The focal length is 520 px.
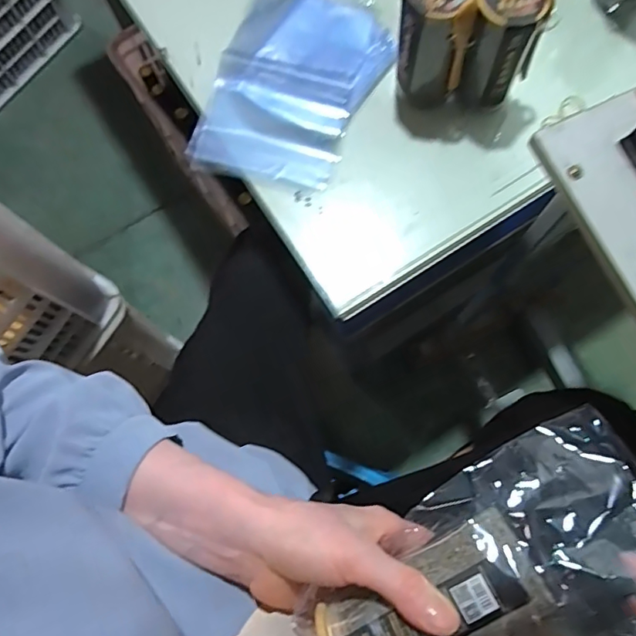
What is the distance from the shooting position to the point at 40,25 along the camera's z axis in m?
1.283

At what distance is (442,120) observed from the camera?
598 millimetres

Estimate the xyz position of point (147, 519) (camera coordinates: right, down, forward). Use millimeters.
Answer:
(-107, 127, 334)

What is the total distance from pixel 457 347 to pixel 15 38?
1218 mm

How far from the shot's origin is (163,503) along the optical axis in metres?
0.332

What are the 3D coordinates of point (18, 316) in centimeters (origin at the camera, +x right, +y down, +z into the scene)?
(-35.4, -0.2, 64.5)

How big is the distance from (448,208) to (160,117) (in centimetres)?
73.7

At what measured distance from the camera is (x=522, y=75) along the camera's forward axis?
567mm

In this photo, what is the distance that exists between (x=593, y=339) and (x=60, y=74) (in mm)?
1394

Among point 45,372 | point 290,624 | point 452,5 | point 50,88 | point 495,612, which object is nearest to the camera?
point 495,612

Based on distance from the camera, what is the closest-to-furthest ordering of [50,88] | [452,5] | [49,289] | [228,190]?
[452,5] < [49,289] < [228,190] < [50,88]

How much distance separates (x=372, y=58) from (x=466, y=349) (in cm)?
65.8

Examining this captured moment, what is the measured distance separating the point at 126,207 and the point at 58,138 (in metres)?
0.251

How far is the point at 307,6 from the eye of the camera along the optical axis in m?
0.630

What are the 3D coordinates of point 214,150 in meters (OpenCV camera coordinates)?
(-0.114, -0.187, 0.598)

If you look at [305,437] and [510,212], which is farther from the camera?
[305,437]

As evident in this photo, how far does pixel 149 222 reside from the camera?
1.237m

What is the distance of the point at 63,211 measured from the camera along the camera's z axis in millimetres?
1222

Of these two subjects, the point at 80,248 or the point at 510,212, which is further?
the point at 80,248

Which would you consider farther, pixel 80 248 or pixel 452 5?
pixel 80 248

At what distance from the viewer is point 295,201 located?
58.7 centimetres

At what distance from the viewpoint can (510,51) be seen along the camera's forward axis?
19.73 inches

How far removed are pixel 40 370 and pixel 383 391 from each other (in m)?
0.815
